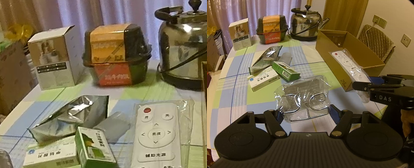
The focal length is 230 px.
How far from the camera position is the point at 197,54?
0.558m

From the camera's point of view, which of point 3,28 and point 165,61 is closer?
point 165,61

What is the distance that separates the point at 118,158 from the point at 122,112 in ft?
0.419

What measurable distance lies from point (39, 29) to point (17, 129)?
1415mm

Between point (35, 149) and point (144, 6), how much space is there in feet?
4.590

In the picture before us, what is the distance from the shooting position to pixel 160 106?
0.620 feet

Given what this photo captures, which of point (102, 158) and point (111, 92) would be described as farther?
point (111, 92)

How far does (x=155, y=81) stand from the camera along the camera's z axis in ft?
2.308

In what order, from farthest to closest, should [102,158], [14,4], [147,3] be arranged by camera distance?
[14,4]
[147,3]
[102,158]

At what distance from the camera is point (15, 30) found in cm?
174.2

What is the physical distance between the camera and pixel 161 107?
0.187m

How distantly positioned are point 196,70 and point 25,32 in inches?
58.16

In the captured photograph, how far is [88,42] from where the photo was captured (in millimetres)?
676

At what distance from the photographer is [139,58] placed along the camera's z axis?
645mm

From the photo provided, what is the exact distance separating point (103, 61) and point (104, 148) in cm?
30.0

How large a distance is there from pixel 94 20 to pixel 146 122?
5.233 feet

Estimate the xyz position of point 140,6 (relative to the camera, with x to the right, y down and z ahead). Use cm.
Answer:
(23.7, -57.1, 161.5)

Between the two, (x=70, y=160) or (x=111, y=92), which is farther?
(x=111, y=92)

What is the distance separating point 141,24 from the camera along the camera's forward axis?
1.675 meters

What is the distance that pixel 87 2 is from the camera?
1.641 meters

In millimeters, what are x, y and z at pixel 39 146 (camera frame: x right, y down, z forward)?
(-145, 130, 491)

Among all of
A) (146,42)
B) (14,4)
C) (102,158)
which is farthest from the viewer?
(14,4)

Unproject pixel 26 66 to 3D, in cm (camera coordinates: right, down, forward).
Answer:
(-56.4, -14.7, 163.9)
